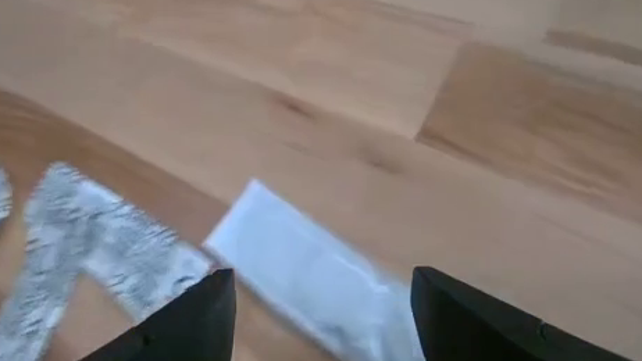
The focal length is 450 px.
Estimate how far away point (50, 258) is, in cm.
17.2
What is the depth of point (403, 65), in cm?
14.9
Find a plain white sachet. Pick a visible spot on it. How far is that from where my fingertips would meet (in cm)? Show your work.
Where the fingertips would meet: pixel (331, 282), depth ≈ 10.9 cm
Plain white sachet: pixel (314, 281), depth ≈ 13.7 cm
Forward = object depth - fingertip depth = 13.7 - 10.9 = 2.8 cm
Right of the fingertips ≈ -0.2 cm
Down from the fingertips ≈ 0.4 cm
Straight-line distance = √(forward² + right² + down²) = √(2.8² + (-0.2)² + 0.4²) = 2.8 cm
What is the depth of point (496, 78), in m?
0.138
